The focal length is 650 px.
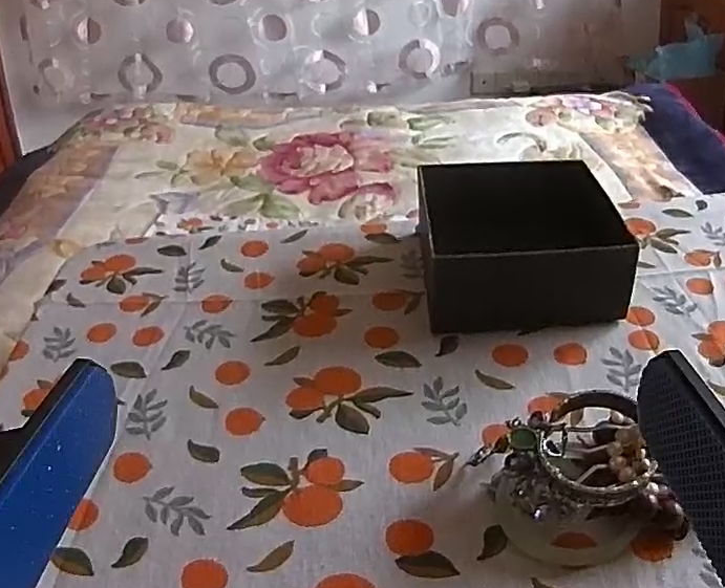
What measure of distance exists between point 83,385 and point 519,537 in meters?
0.23

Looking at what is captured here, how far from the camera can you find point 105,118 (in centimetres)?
139.3

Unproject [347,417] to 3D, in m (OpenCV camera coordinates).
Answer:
(-0.008, 0.067, 0.344)

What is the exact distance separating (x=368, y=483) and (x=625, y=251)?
0.20m

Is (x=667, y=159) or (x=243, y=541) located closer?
(x=243, y=541)

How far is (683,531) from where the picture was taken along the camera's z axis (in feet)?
0.85

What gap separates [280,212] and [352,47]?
1205mm

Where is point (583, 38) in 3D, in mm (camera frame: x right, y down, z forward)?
(798, -893, 2078)

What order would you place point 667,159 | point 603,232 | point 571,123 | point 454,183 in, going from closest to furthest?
point 603,232 < point 454,183 < point 667,159 < point 571,123

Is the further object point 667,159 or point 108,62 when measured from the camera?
point 108,62

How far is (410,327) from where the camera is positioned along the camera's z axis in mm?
404

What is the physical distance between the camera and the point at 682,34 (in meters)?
1.95

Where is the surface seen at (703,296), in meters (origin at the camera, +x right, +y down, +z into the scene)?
(0.233, 0.009, 0.402)

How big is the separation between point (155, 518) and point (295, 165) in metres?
1.03

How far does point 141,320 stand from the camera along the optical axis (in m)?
0.42

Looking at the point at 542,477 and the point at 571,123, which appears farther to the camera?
the point at 571,123

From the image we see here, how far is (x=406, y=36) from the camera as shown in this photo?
2076 millimetres

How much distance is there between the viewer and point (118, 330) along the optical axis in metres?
0.41

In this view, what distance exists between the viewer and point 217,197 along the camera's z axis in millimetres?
1149

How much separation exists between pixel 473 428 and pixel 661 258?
0.22 meters

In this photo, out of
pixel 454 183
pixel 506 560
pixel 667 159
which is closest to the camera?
pixel 506 560

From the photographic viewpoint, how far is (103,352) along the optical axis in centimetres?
39.2

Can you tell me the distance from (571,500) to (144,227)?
2.967 ft
